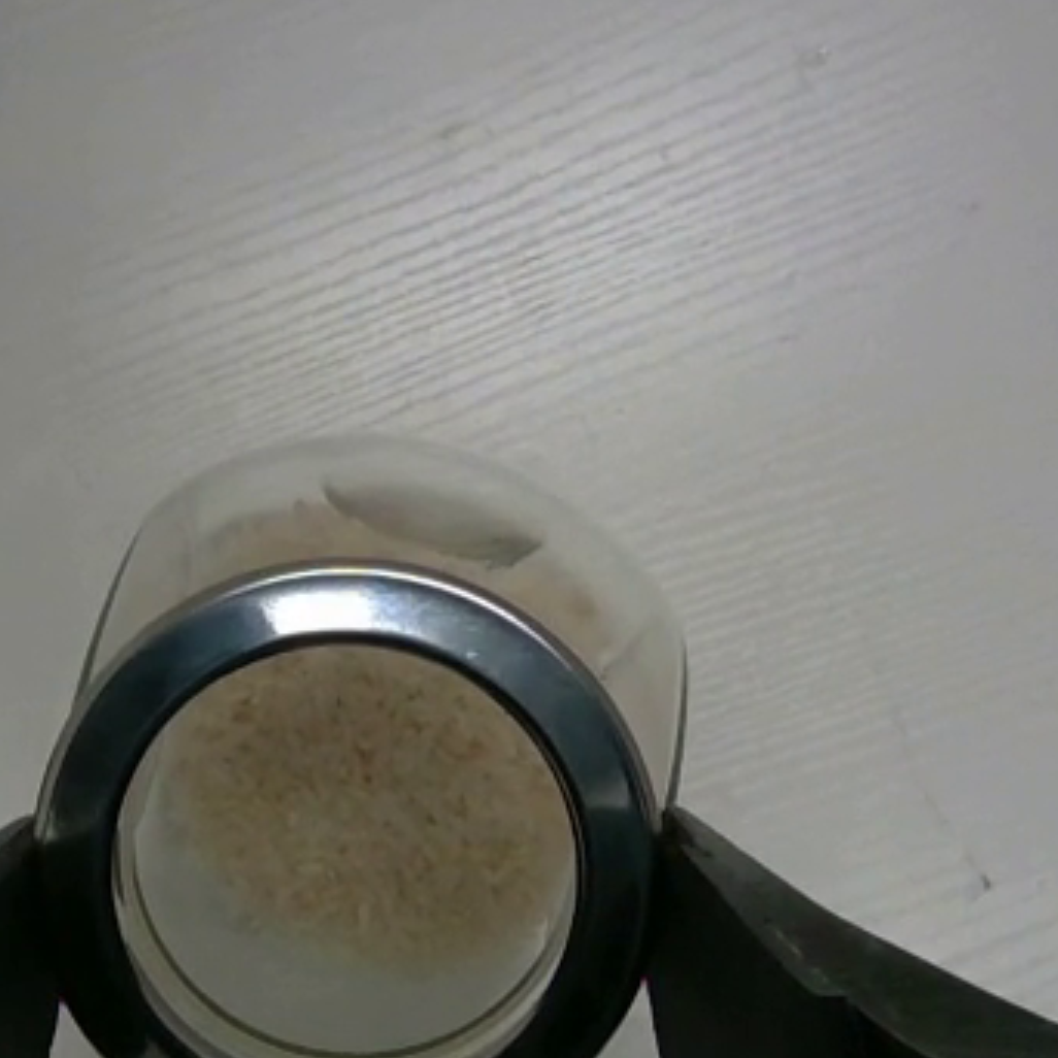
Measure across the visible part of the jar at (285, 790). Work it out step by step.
Actual size ≈ 6.4 cm
Opposite edges: (58, 750), (652, 855)
Size in the image = √((652 − 58)² + (855 − 750)²) = 603 px
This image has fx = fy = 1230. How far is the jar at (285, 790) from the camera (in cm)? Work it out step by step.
Depth = focal length × actual size ÷ size in the image = 1230 × 6.4 ÷ 603 = 13.1 cm
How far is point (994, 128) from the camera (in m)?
0.225
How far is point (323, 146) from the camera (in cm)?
22.5
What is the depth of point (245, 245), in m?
0.226
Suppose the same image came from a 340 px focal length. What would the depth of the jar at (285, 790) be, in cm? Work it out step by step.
Depth = focal length × actual size ÷ size in the image = 340 × 6.4 ÷ 603 = 3.6 cm
